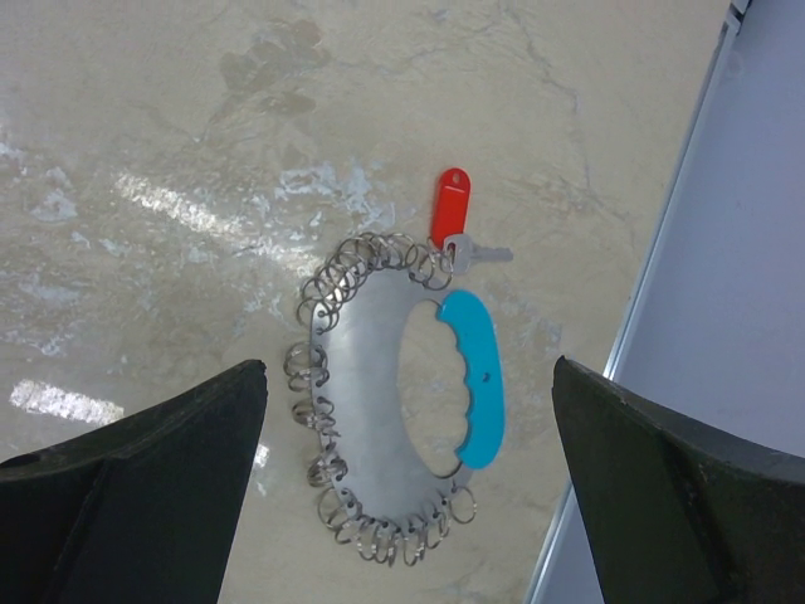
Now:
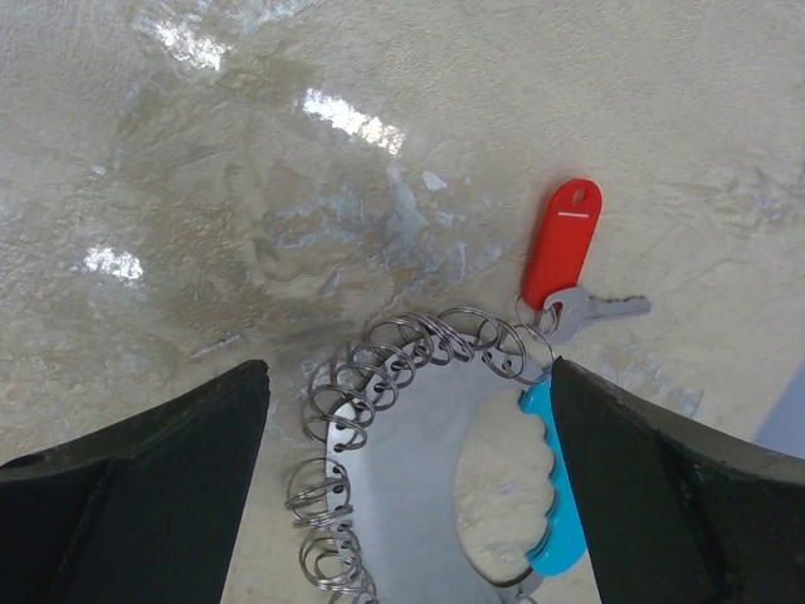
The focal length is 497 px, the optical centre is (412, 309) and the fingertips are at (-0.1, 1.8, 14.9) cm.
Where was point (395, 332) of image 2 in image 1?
[356, 247]
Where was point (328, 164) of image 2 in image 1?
[317, 149]
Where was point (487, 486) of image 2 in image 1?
[421, 382]
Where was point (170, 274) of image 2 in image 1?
[226, 202]
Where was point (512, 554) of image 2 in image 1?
[444, 449]
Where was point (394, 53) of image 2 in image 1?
[351, 96]
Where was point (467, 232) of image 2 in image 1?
[394, 195]
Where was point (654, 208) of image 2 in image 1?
[503, 193]
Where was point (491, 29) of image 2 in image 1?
[400, 89]
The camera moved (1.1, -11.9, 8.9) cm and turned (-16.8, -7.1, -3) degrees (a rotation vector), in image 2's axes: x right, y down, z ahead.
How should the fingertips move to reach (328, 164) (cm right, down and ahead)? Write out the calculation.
In image 1: (317, 149)
Lens distortion: small
With the camera's turn undone = (317, 149) rotated by (16.8, 7.1, 3) degrees = (384, -34)
Shift in y = -34 - 164 = -198 px
Pixels from centre = -34 - 309 = -343 px
Depth = (focal length × move down - pixels from centre × move ahead) / shift = (497 × (-11.9) - (-343) × 8.9) / (-198) = (-5914.3 - (-3052.7)) / (-198) = -2861.6 / (-198) = 14.5 cm
Right of the camera = (x - centre x) × depth / focal length = (328 - 412) × 14.5 / 497 = -2.5 cm
Down from the camera = (y - centre y) × depth / focal length = (164 - 309) × 14.5 / 497 = -4.2 cm
Offset = (right, down, depth) - fingertips = (-2.5, -4.2, 14.5) - (-0.1, 1.8, 14.9) = (-2.4, -6.0, -0.4) cm
Between the fingers? no
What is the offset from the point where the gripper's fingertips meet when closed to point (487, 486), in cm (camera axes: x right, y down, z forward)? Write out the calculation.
In image 1: (421, 382)
Lens distortion: small
With the camera's turn undone = (421, 382) rotated by (16.8, 7.1, 3) degrees = (483, 237)
Shift in y = 237 - 486 = -249 px
Pixels from centre = 237 - 309 = -72 px
Depth = (focal length × move down - pixels from centre × move ahead) / shift = (497 × (-11.9) - (-72) × 8.9) / (-249) = (-5914.3 - (-640.8)) / (-249) = -5273.5 / (-249) = 21.2 cm
Right of the camera = (x - centre x) × depth / focal length = (487 - 412) × 21.2 / 497 = 3.2 cm
Down from the camera = (y - centre y) × depth / focal length = (486 - 309) × 21.2 / 497 = 7.6 cm
Offset = (right, down, depth) - fingertips = (3.2, 7.6, 21.2) - (-0.1, 1.8, 14.9) = (3.3, 5.8, 6.3) cm
Between the fingers? no
